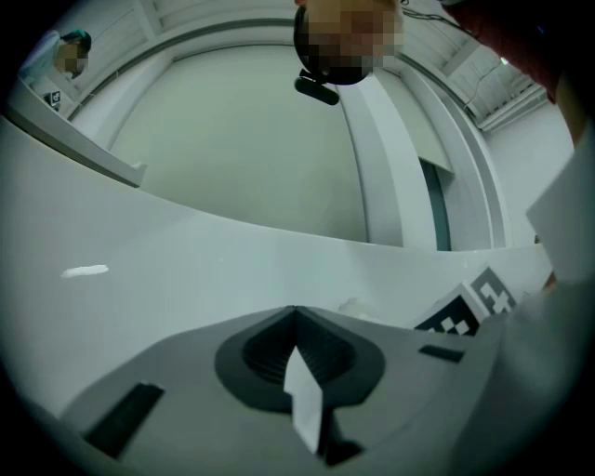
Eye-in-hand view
- Depth estimate for the spot at 195,204, please. I need it in cm. Number only.
= 45.0
- Depth estimate for the spot at 354,239, please. I need it in cm. Number only.
= 54.9
- Depth estimate for the spot at 331,136, please. I need it in cm. Number only.
= 58.7
- Depth estimate for the spot at 243,112, please. I need it in cm. Number only.
= 52.3
- Depth estimate for the spot at 296,206, please. I need it in cm. Number only.
= 52.1
- Depth estimate for the spot at 363,247, please. I need it in cm. Number only.
= 30.7
